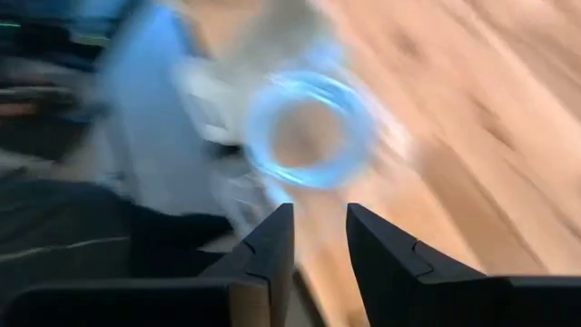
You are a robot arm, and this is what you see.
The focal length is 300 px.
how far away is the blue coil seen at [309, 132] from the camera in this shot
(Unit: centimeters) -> approx. 38.0 cm
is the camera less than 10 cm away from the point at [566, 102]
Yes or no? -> no
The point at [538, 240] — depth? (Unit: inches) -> approx. 10.4 in
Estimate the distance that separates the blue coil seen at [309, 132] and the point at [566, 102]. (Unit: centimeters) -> approx. 25.4 cm
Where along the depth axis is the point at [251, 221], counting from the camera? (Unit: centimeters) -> approx. 35.0 cm
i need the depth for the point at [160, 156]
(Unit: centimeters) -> approx. 183.6 cm
